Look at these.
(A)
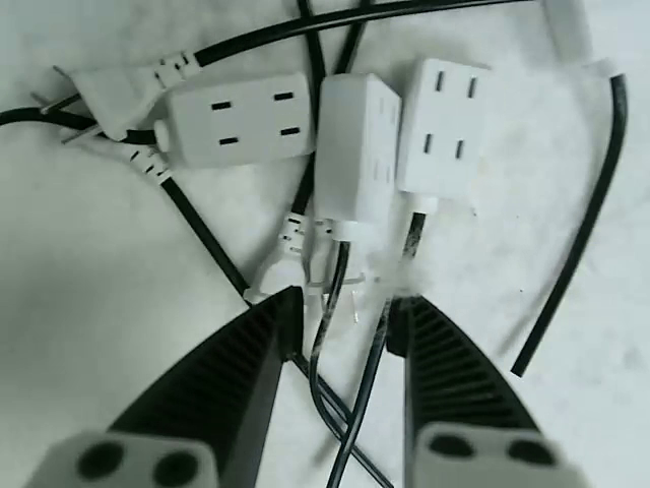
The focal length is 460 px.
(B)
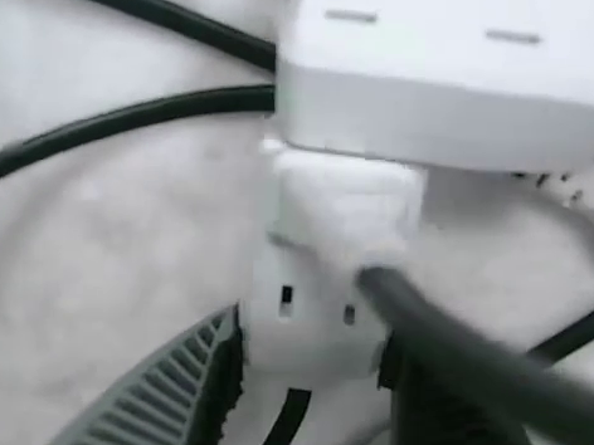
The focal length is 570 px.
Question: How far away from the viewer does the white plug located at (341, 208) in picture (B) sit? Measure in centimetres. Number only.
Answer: 8.2

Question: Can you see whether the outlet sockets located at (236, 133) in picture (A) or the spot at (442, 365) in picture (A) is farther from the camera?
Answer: outlet sockets located at (236, 133) in picture (A)

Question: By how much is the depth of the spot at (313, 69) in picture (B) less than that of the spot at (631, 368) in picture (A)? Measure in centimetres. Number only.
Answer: 13.9

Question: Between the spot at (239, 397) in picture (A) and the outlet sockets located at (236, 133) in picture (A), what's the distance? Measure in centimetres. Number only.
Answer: 9.7

